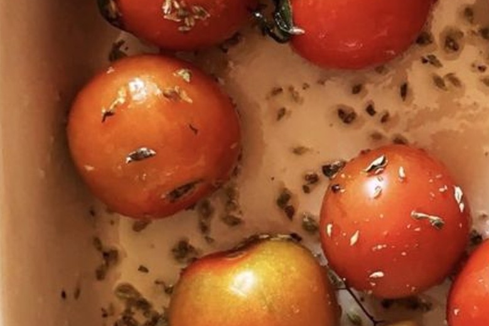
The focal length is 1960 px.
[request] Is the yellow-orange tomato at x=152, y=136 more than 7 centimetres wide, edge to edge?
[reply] no
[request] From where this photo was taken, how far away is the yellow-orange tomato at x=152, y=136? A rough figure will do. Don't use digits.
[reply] thirty-five centimetres
